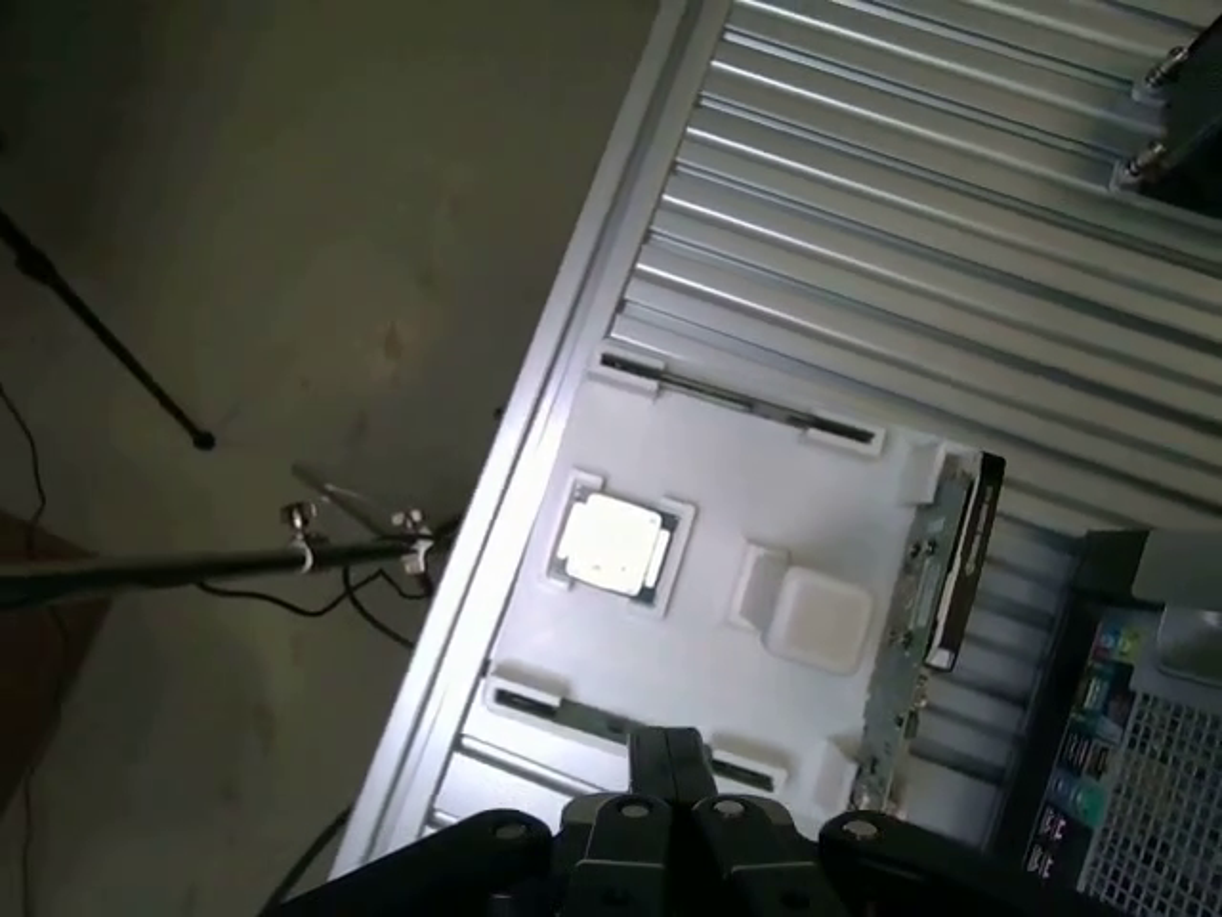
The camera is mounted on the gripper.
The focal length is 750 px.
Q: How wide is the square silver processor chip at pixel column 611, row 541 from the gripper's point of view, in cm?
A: 5.1 centimetres
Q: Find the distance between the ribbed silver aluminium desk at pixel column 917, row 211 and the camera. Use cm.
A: 39.2 centimetres
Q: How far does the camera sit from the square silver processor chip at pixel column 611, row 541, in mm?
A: 364 millimetres
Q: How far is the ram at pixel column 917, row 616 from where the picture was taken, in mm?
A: 313 millimetres
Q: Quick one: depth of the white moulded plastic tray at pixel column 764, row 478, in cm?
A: 37.6 centimetres
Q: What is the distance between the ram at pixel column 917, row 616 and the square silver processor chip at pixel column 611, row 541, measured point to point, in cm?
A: 14.0 centimetres
